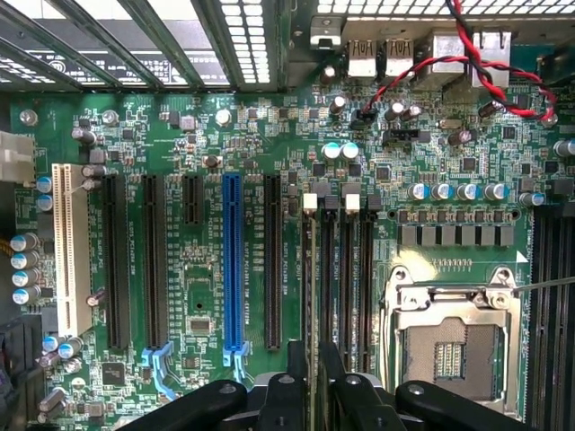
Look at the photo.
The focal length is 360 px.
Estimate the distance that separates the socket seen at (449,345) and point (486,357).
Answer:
22 millimetres
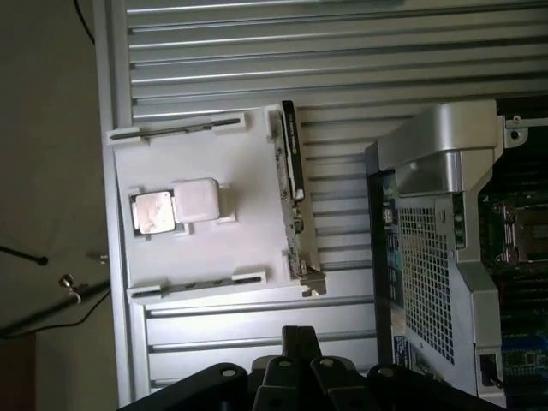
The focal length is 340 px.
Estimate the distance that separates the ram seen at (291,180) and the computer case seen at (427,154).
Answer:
113 millimetres
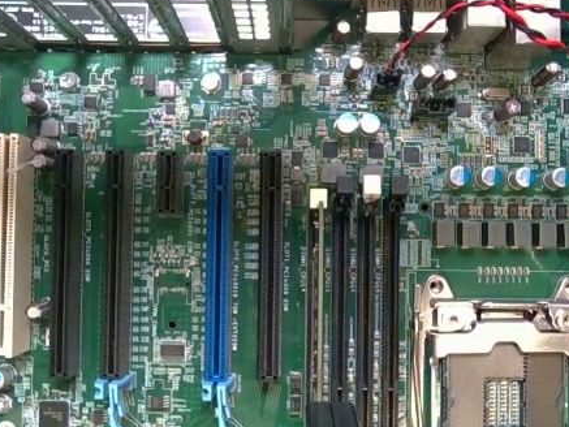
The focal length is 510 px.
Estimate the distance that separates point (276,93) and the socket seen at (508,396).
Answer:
158 millimetres
